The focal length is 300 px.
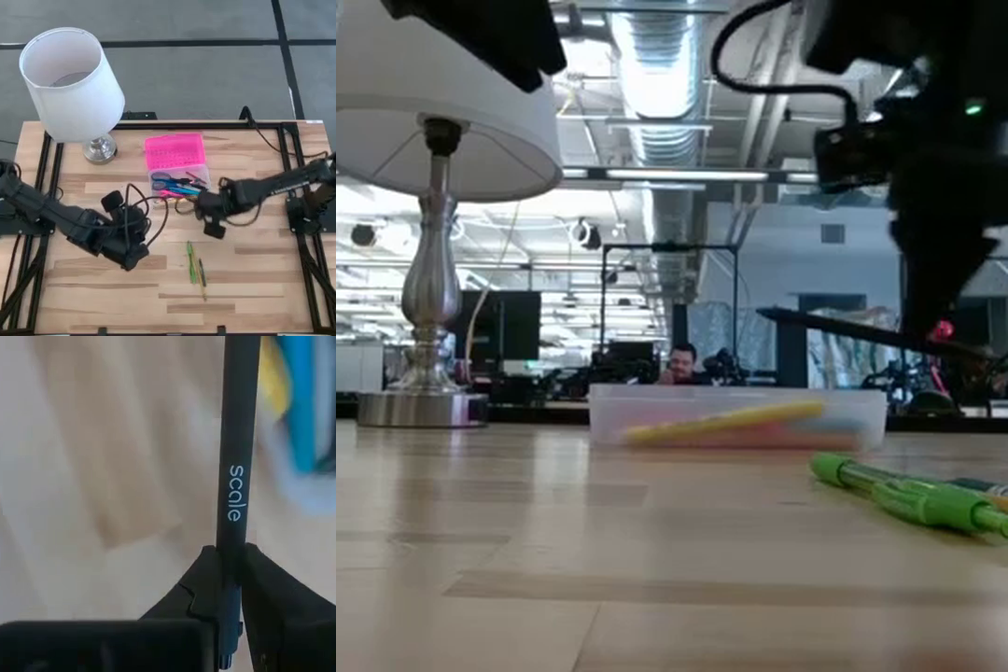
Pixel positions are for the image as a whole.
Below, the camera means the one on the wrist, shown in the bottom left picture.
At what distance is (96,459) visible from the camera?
17.0 centimetres

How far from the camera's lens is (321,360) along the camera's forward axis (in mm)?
149

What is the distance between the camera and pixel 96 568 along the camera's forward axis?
0.572 ft

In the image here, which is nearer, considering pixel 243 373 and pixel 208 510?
pixel 243 373

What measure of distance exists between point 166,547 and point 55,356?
117 mm

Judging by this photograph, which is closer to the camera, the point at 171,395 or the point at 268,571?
the point at 268,571

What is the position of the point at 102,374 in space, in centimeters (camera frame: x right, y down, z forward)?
(-3.5, -6.9, 16.6)

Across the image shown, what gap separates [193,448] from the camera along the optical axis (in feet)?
0.566

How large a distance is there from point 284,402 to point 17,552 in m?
0.158

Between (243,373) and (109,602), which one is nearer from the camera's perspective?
(243,373)

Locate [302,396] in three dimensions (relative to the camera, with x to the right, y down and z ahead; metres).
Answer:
(0.068, -0.055, 0.148)

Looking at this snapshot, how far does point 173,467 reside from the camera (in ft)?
0.567

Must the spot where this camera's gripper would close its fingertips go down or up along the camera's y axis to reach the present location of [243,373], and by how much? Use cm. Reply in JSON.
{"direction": "up", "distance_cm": 5.8}

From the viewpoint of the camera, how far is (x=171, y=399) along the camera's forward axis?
170mm

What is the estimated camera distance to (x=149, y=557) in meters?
0.176

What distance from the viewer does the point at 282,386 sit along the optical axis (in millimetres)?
140

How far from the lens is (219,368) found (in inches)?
6.69

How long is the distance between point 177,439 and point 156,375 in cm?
3.7

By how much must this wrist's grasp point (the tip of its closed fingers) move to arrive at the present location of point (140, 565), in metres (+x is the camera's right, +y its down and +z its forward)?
(-0.037, 0.016, 0.068)

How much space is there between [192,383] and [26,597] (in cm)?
14.9

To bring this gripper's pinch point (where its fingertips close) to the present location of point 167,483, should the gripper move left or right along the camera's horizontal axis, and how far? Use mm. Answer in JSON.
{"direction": "left", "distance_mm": 21}

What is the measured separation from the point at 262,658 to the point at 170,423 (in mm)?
131

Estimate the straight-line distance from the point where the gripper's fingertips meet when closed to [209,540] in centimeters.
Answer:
7.0

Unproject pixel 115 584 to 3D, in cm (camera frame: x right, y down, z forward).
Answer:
(-3.0, 4.6, 17.6)
